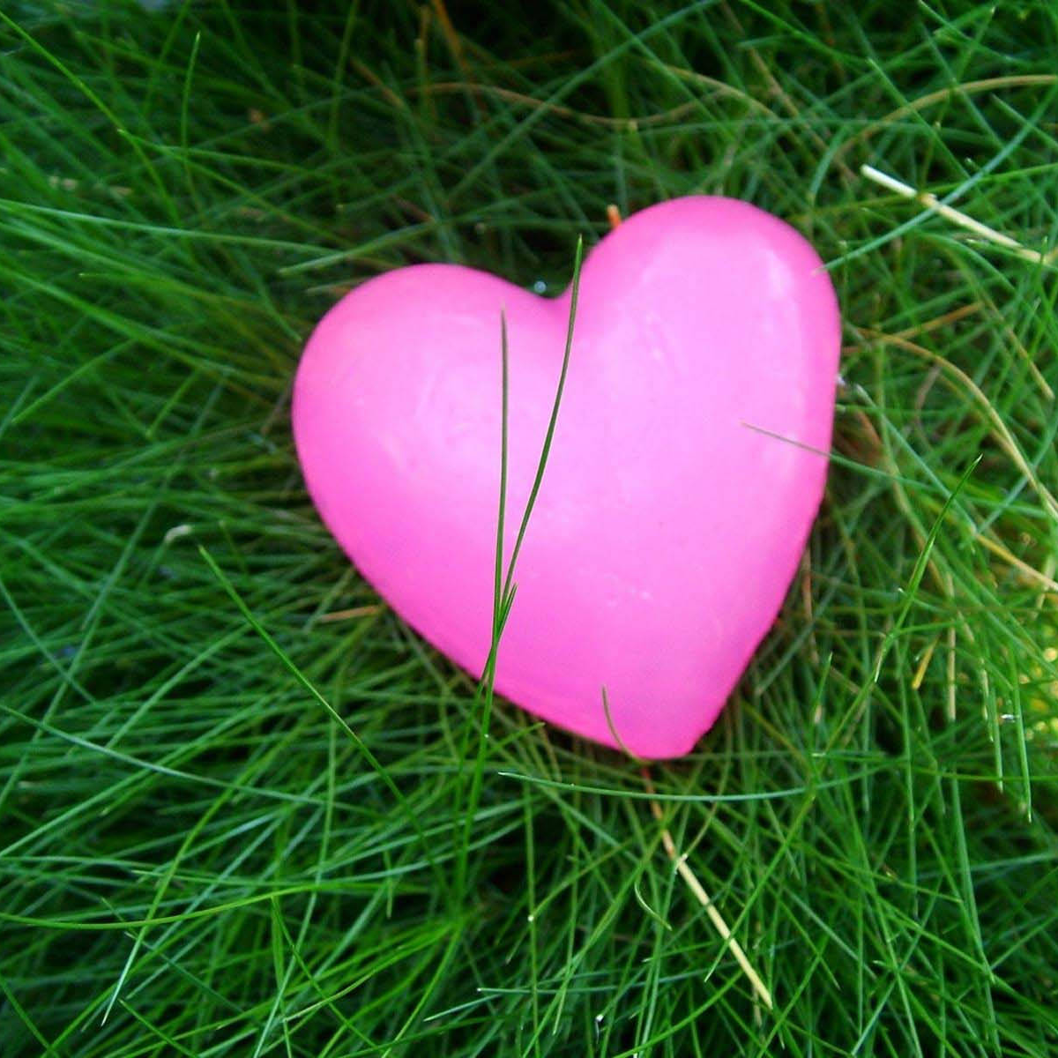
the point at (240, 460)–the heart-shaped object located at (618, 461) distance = 0.07 metres
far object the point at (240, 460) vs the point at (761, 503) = the point at (240, 460)
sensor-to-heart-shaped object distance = 0.22 metres
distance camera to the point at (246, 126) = 0.27 metres
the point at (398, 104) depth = 0.27 metres
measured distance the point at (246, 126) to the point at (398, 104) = 0.02 metres
